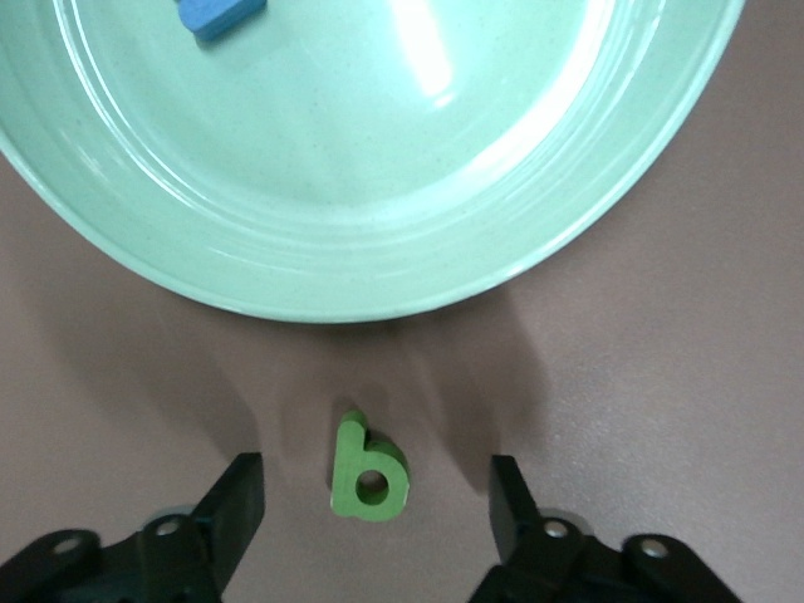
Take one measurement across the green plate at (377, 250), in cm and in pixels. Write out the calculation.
Real span ≈ 15.8 cm
Edges: (9, 161), (652, 161)
Apparent span = 652 − 9 = 643 px
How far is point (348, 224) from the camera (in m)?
0.140
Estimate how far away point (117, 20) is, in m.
0.138
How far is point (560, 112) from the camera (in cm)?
13.2
